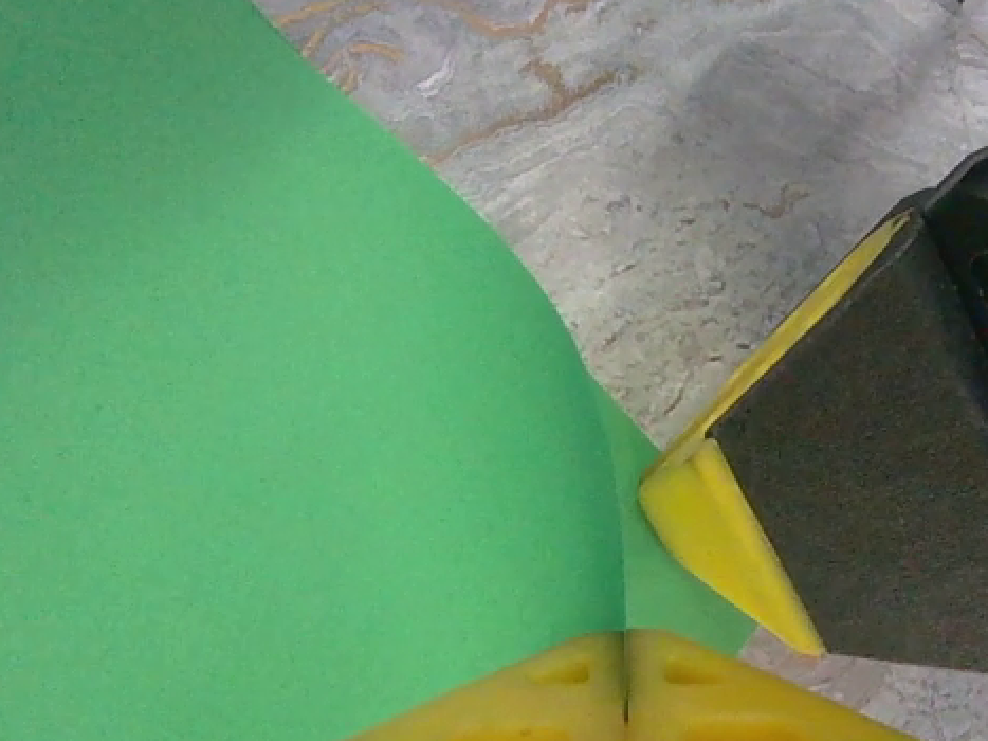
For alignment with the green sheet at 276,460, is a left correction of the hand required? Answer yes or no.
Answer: Yes.
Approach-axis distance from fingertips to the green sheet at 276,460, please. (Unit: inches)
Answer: 1.4 in.
